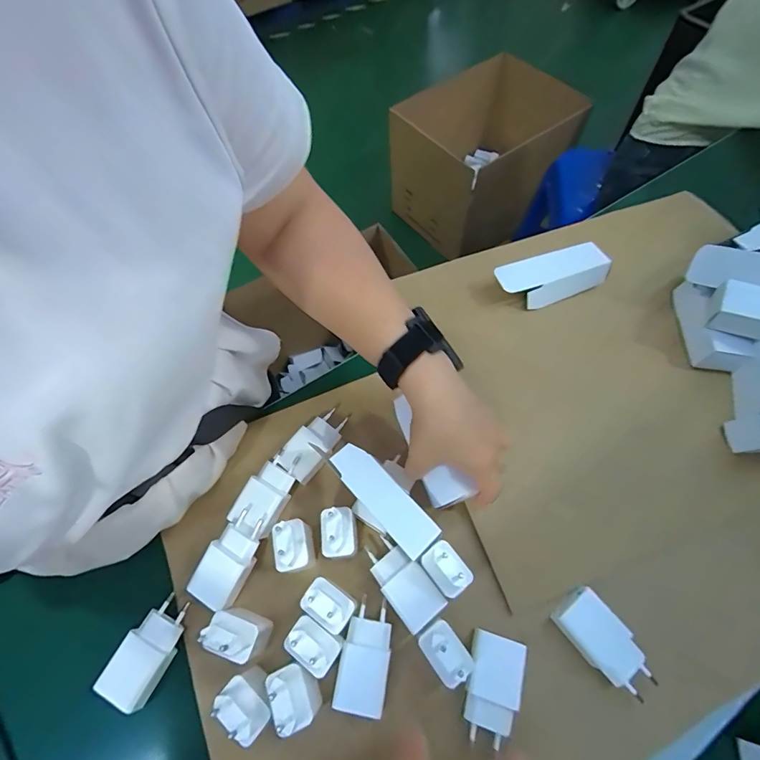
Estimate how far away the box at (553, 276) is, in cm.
48.7
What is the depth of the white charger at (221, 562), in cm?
36.2
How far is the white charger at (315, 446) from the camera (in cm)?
41.8
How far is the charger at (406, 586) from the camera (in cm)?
35.5
